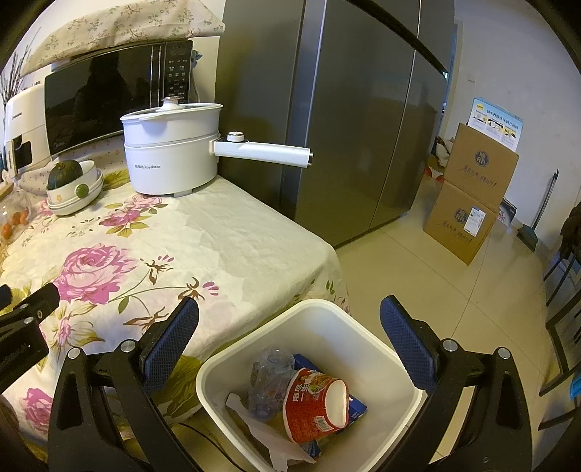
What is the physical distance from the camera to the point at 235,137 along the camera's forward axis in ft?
1.337

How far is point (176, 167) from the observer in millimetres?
378

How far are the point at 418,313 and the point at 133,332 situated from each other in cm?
74.6

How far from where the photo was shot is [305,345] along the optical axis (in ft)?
1.220

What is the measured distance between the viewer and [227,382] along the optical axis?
0.835ft

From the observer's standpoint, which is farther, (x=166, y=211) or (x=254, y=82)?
(x=254, y=82)

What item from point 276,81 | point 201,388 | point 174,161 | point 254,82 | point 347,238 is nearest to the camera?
point 201,388

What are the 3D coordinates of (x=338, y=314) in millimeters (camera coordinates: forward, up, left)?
(301, -110, -69)

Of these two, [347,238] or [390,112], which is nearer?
[390,112]

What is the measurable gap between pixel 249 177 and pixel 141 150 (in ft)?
1.251

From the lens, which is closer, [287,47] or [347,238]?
[287,47]

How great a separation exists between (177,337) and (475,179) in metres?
1.132

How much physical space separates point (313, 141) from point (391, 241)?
0.647 metres

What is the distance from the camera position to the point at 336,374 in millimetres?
348

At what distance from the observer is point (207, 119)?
37.5 centimetres

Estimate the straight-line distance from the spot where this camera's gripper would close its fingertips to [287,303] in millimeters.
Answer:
166

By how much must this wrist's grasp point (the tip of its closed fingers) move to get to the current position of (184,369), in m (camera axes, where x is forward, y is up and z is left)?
(0.058, -0.104, 0.113)

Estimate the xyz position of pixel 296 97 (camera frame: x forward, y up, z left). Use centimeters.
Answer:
(41.9, 30.4, -1.4)

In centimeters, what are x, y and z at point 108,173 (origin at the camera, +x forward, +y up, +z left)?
(47.0, 18.5, 52.5)

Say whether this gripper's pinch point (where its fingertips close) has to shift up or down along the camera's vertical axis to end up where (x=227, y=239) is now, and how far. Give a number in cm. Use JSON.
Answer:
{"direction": "up", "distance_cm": 3.3}

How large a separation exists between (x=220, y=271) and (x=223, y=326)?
0.263ft

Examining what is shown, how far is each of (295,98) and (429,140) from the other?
0.787 m

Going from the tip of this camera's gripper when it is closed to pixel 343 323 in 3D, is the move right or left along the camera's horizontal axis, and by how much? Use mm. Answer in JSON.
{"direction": "right", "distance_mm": 74}

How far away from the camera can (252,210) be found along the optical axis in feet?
1.327

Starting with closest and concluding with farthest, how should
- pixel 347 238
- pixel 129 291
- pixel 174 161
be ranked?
1. pixel 129 291
2. pixel 174 161
3. pixel 347 238

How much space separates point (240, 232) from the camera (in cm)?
34.7

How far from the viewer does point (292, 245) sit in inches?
13.10
